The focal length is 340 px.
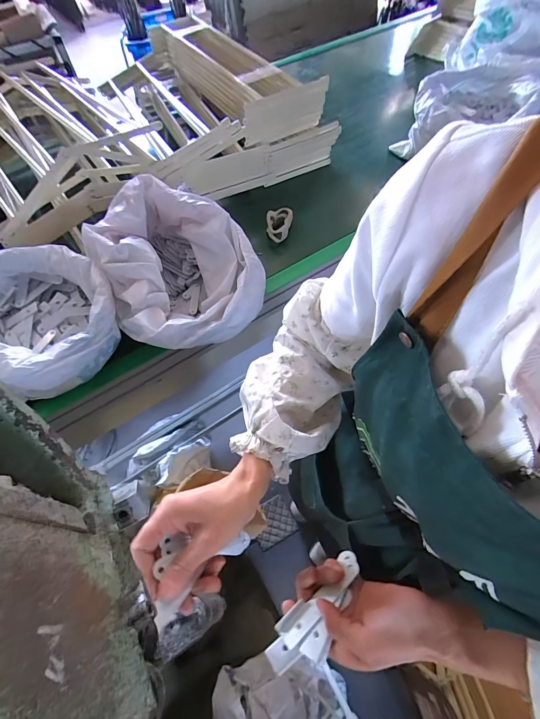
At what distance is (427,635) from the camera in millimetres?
288

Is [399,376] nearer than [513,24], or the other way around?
[399,376]

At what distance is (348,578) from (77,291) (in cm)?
68.9

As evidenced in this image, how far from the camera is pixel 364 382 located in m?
0.296

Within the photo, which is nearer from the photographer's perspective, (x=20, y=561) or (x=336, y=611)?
(x=20, y=561)

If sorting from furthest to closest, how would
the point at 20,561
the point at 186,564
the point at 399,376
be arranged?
the point at 186,564, the point at 399,376, the point at 20,561

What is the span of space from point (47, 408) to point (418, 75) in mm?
1856

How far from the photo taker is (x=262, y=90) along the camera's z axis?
893mm

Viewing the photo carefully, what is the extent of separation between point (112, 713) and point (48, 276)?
74.2 cm

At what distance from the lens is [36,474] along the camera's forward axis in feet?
0.631

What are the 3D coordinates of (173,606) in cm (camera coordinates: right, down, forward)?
(-8.2, 21.0, 29.0)

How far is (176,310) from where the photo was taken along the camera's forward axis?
2.528ft

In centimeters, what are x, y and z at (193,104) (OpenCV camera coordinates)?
(-27.5, -92.4, 123.2)

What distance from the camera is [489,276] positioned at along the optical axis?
187mm

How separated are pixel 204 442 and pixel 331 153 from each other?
1112 mm

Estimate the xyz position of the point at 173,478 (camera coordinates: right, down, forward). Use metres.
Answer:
(-0.358, 0.443, 1.264)

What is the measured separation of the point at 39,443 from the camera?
18.5 centimetres

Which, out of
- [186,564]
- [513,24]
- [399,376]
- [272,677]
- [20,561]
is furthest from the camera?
[513,24]

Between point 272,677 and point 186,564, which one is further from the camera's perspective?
point 272,677

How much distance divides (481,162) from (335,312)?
6.83 inches

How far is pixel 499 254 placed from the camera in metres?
0.184

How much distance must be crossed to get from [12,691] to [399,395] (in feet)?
0.762

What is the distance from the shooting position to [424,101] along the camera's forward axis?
945 millimetres
